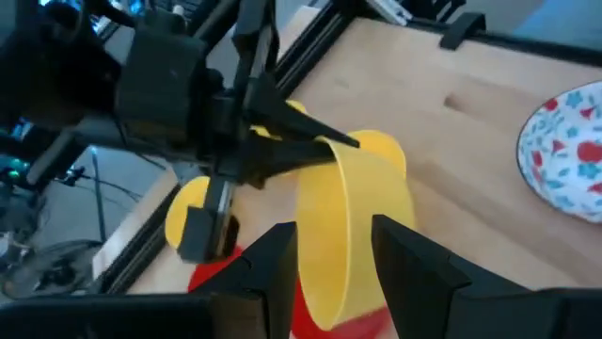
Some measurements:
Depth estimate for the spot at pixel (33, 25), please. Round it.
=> 14 centimetres.
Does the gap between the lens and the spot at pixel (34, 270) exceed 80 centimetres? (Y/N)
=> Y.
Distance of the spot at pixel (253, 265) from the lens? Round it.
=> 7 centimetres.
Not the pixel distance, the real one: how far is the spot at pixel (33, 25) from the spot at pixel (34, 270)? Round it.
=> 242 centimetres.
